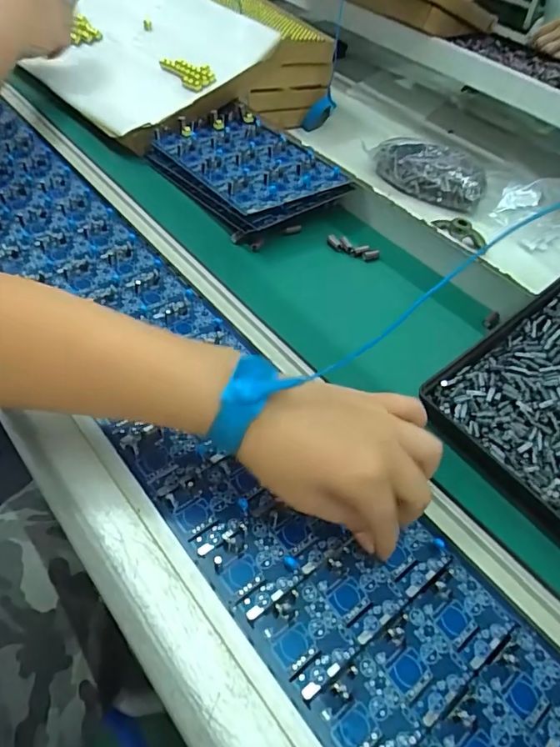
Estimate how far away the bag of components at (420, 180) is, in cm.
83.9
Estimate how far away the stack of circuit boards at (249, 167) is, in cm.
56.8
